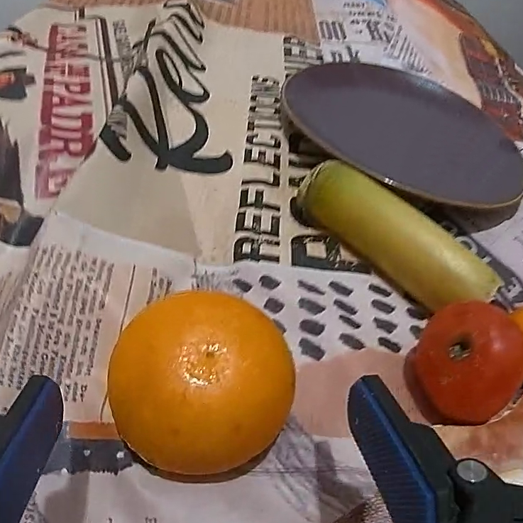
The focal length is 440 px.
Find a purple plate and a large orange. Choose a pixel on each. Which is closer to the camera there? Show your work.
Purple plate: at (405, 138), depth ~ 28.7 cm
Large orange: at (201, 382), depth ~ 12.3 cm
Depths: 12.3 < 28.7
Closer: large orange
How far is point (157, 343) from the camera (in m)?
0.13
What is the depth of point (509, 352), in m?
0.13
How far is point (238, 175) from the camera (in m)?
0.25
